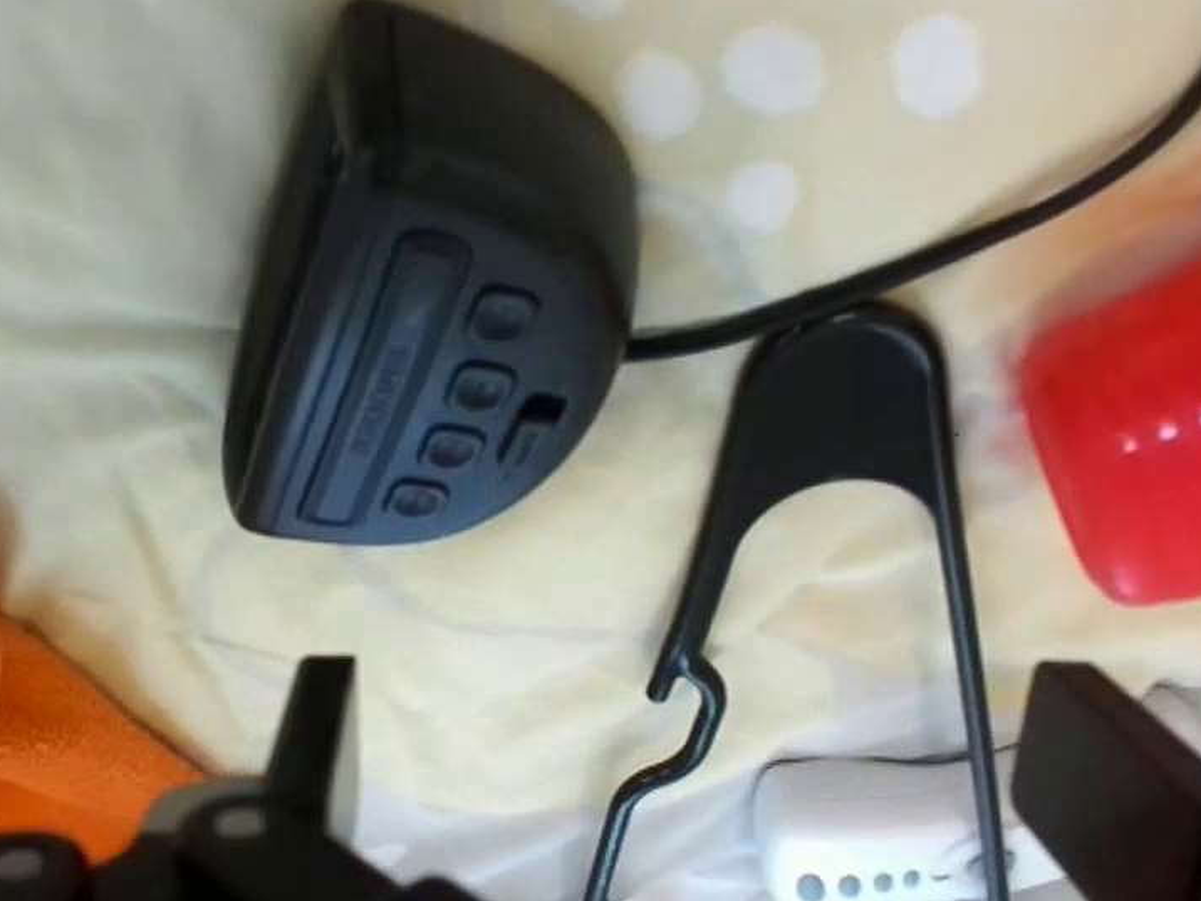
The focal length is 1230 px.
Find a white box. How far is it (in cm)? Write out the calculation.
Position in the image: (881, 841)
Edges: (759, 849), (974, 828)
Size in the image = √((974 - 759)² + (849 - 828)²) = 216 px
Actual size ≈ 6.1 cm
Depth = focal length × actual size / size in the image = 1230 × 6.1 / 216 = 34.7 cm
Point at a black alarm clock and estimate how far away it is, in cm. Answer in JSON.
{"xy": [445, 336], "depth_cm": 20.6}
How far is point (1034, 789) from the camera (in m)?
0.157
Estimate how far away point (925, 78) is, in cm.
20.8
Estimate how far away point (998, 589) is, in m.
0.306
